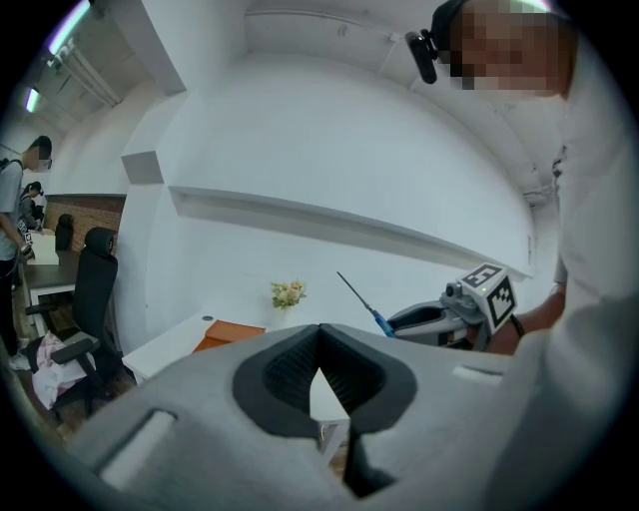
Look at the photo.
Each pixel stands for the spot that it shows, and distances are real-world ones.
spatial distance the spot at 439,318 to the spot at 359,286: 80.4 centimeters
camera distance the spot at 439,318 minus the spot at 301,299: -73.5 centimeters
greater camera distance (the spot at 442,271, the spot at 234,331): The spot at 442,271
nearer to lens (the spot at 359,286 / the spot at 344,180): The spot at 344,180
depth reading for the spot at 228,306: 83.1 centimeters
